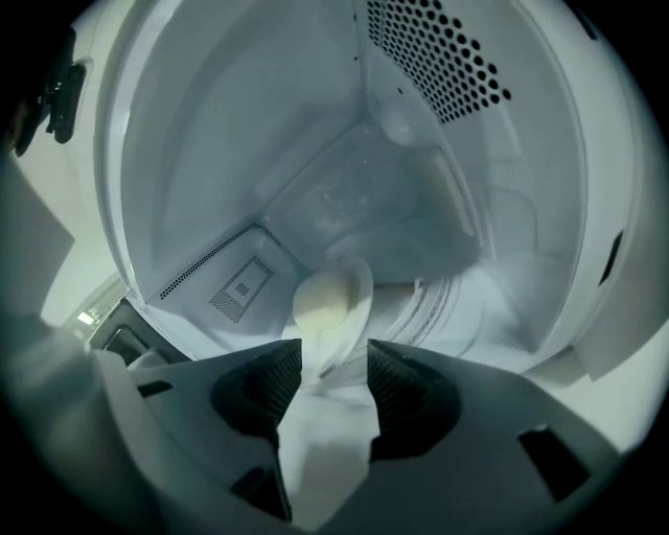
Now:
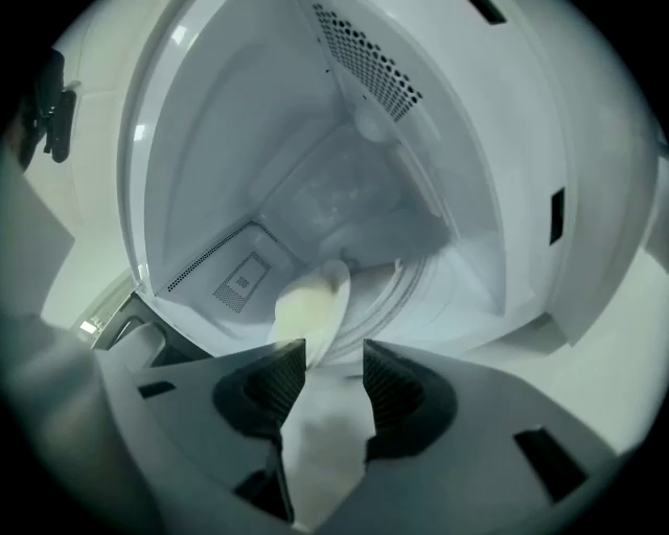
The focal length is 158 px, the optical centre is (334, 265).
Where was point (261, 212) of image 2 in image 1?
[265, 214]
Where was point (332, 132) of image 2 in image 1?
[347, 132]
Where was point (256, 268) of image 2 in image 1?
[257, 273]
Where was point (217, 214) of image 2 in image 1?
[218, 215]
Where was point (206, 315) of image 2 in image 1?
[201, 325]
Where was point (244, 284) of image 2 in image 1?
[243, 291]
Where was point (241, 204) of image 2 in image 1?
[245, 204]
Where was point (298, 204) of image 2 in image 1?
[305, 207]
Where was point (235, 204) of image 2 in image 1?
[238, 204]
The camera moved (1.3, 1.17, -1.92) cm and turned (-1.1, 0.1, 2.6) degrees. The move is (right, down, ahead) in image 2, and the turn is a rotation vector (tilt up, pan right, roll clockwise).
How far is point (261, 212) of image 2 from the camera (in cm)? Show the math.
In image 1: (265, 214)
Lens distortion: small
Without the rotation = (265, 214) rotated by (1.1, -0.1, -2.6) degrees = (262, 214)
Disparity in y = 214 - 212 = 2 px, too small to triangulate
Estimated depth: about 32.8 cm
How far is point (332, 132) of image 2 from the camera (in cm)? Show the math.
In image 1: (347, 132)
Lens distortion: too large to triangulate
Estimated depth: about 22.0 cm
